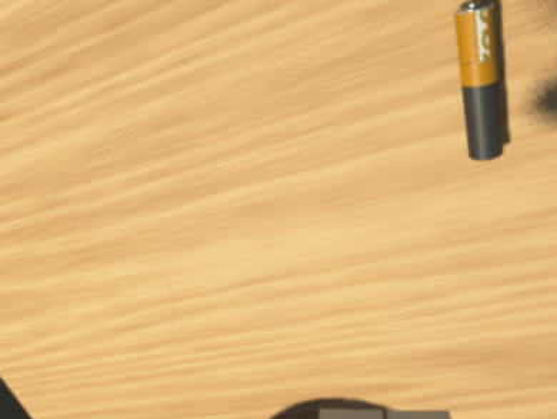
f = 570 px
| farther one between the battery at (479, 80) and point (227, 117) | Point (227, 117) |
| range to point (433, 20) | 16.6 cm |
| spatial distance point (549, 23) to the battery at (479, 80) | 2.5 cm |
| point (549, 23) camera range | 15.7 cm |
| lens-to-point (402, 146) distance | 18.7 cm |
